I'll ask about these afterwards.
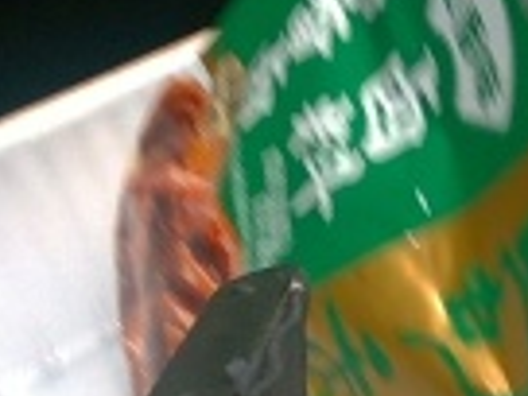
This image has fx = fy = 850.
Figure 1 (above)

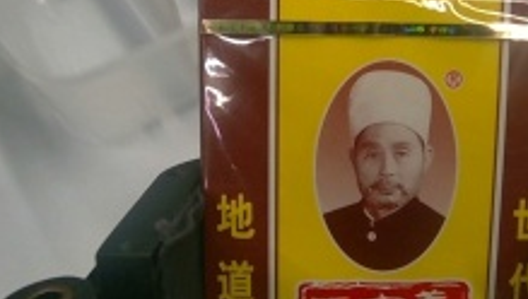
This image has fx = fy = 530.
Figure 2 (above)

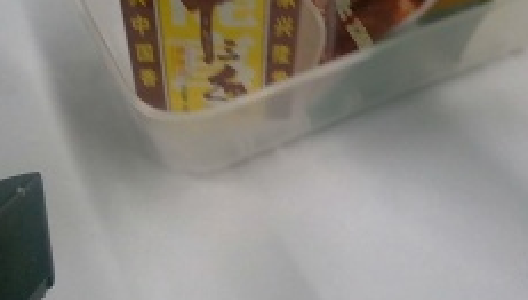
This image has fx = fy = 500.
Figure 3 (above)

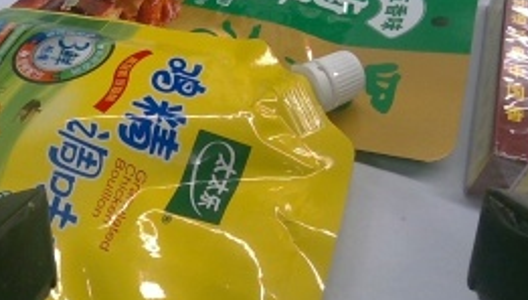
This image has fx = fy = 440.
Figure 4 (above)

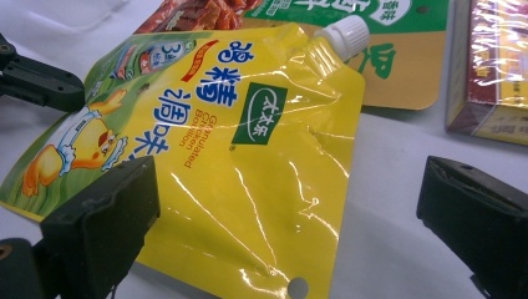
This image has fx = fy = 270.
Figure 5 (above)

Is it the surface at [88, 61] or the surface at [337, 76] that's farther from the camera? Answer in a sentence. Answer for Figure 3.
Of the two, the surface at [88, 61] and the surface at [337, 76], the farther is the surface at [88, 61].

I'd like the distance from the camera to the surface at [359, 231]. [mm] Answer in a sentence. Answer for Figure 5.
The z-distance from the camera to the surface at [359, 231] is 120 mm.

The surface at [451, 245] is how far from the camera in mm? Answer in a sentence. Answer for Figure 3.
From where the picture was taken, the surface at [451, 245] is about 191 mm away.

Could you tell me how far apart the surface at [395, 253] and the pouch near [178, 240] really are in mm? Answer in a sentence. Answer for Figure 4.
The distance separating the surface at [395, 253] and the pouch near [178, 240] is roughly 72 mm.

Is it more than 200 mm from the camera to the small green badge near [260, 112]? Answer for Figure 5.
No.

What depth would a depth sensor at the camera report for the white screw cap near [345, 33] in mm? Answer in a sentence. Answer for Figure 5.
The distance between the camera and the white screw cap near [345, 33] comes out to 149 mm.

